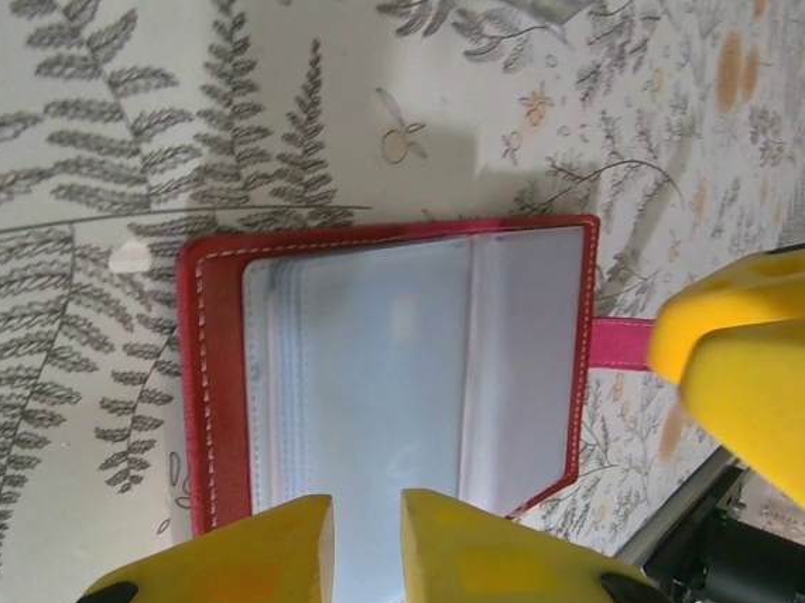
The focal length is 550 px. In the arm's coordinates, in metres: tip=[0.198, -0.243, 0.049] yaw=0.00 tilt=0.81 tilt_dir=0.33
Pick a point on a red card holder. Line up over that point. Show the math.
Red card holder: pixel (213, 263)
Going straight down, the gripper lands at: (279, 469)
Offset right in the image ~ -0.011 m
Offset up in the image ~ 0.043 m
Image right, in the arm's axes = (cos(yaw), sin(yaw)) = (cos(0.00), sin(0.00)) = (1.000, 0.000)
Image up, in the arm's axes = (-sin(yaw), cos(yaw)) = (0.000, 1.000)
Move = offset right * image right + offset up * image up = -0.011 * (1.000, 0.000) + 0.043 * (0.000, 1.000) = (-0.011, 0.043) m
New position = tip + move = (0.198, -0.243) + (-0.011, 0.043) = (0.187, -0.200) m
Distance to move = sqrt((-0.011)**2 + 0.043**2) = 0.044 m
Lined up already (within 0.02 m)? 0.044 >= 0.02, so no
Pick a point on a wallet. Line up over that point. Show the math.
Wallet: pixel (367, 365)
Going straight down, the gripper lands at: (279, 469)
Offset right in the image ~ 0.022 m
Offset up in the image ~ 0.017 m
Image right, in the arm's axes = (cos(yaw), sin(yaw)) = (cos(0.00), sin(0.00)) = (1.000, 0.000)
Image up, in the arm's axes = (-sin(yaw), cos(yaw)) = (0.000, 1.000)
Move = offset right * image right + offset up * image up = 0.022 * (1.000, 0.000) + 0.017 * (0.000, 1.000) = (0.022, 0.017) m
New position = tip + move = (0.198, -0.243) + (0.022, 0.017) = (0.220, -0.226) m
Distance to move = sqrt(0.022**2 + 0.017**2) = 0.028 m
Lined up already (within 0.02 m)? 0.028 >= 0.02, so no
